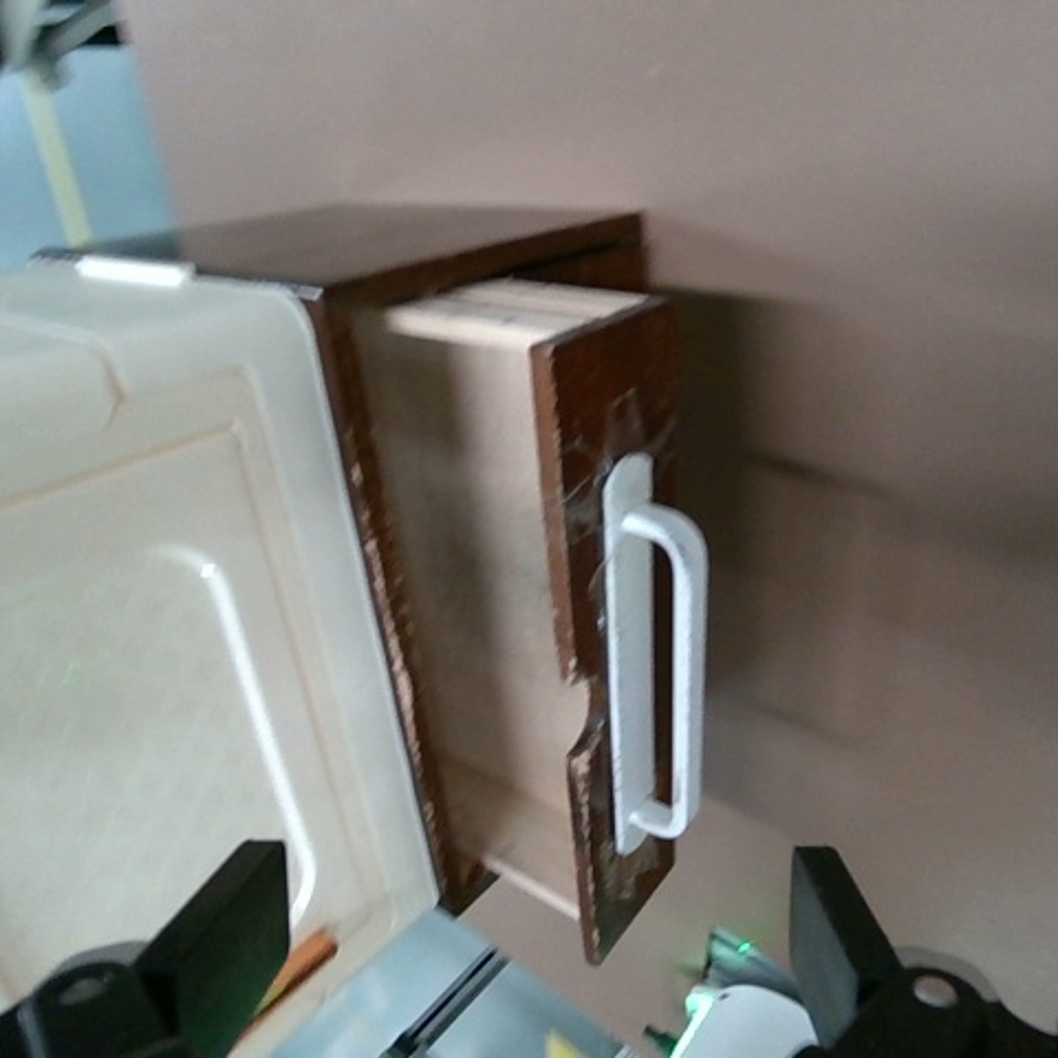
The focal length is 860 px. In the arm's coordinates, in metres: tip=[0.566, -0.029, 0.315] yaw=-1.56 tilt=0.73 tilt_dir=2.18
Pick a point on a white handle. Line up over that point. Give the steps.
White handle: pixel (660, 673)
Going straight down, the gripper lands at: (986, 358)
Gap right in the image ≈ -0.077 m
Gap up in the image ≈ -0.121 m
Image right, in the arm's axes = (cos(yaw), sin(yaw)) = (cos(-1.56), sin(-1.56)) = (0.011, -1.000)
Image up, in the arm's axes = (-sin(yaw), cos(yaw)) = (1.000, 0.011)
Move = gap right × image right + gap up × image up = -0.077 × (0.011, -1.000) + (-0.121) × (1.000, 0.011) = (-0.122, 0.076) m
Target = tip + move = (0.566, -0.029) + (-0.122, 0.076) = (0.444, 0.047) m
Distance to move = √((-0.122)² + 0.076²) = 0.144 m
Lined up before the move (within 0.02 m)? 0.144 ≥ 0.02, so no
